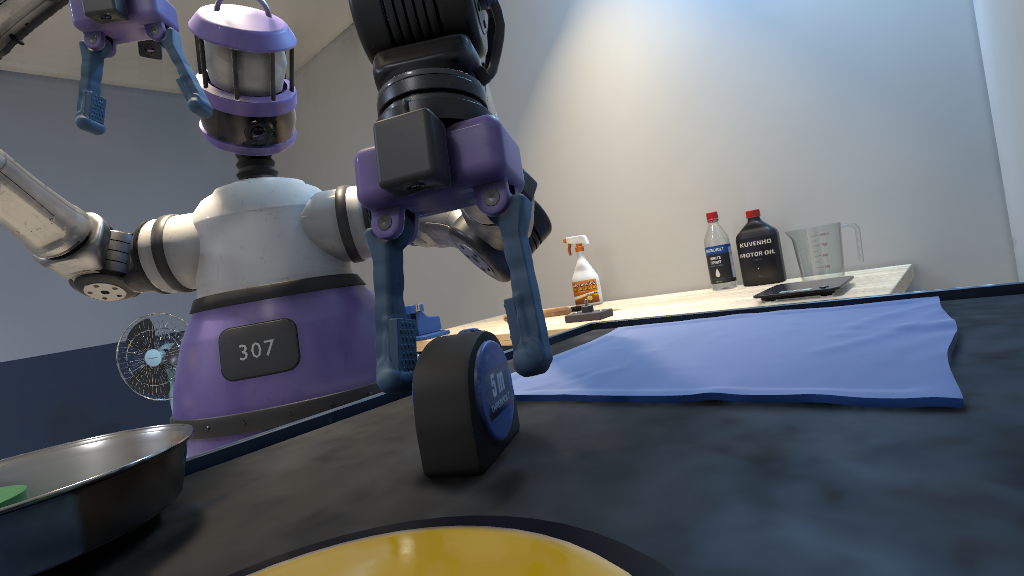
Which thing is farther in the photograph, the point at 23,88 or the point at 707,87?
the point at 23,88

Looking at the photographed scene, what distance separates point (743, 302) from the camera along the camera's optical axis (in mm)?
1226

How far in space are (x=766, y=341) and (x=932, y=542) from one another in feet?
0.99

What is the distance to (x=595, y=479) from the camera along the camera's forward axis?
225 millimetres

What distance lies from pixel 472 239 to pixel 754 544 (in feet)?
1.46

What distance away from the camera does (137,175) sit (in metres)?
3.10

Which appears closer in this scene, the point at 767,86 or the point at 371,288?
the point at 767,86

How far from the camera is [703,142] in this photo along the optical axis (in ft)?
5.67

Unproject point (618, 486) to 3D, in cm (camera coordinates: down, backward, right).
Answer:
(8.2, -21.4, 4.4)

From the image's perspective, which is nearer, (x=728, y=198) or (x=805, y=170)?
(x=805, y=170)

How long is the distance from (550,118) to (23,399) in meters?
2.94

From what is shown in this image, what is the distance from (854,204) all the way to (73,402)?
3.64 meters

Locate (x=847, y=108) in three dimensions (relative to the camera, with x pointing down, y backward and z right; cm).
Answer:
(-50.4, -146.0, 94.2)

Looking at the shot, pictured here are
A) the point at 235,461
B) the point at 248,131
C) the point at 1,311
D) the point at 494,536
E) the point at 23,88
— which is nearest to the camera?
the point at 494,536

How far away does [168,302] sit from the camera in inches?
123.59

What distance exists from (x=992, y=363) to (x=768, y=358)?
0.385 ft

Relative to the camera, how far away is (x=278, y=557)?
10.2cm

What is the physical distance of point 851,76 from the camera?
144.5 cm

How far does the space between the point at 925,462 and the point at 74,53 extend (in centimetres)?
369.0

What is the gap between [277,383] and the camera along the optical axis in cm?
76.7

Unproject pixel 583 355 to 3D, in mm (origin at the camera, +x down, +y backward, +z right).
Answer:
(67, -520, 71)

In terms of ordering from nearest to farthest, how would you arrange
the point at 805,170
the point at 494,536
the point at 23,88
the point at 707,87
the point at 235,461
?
1. the point at 494,536
2. the point at 235,461
3. the point at 805,170
4. the point at 707,87
5. the point at 23,88

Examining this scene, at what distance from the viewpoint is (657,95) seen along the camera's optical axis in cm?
180.9
